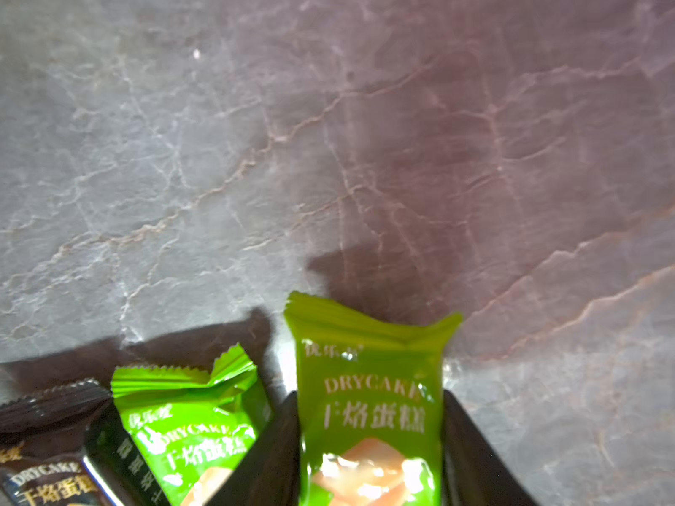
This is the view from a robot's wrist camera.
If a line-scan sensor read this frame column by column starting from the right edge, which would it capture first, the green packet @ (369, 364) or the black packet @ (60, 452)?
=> the green packet
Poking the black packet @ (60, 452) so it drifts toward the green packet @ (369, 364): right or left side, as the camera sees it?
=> left
